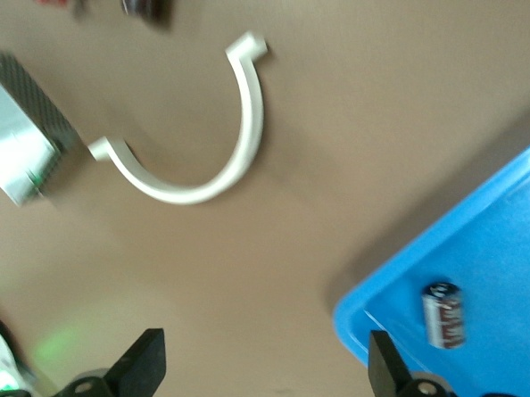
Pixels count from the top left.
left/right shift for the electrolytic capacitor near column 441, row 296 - 13.2 cm right
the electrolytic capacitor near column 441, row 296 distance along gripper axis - 10.9 cm
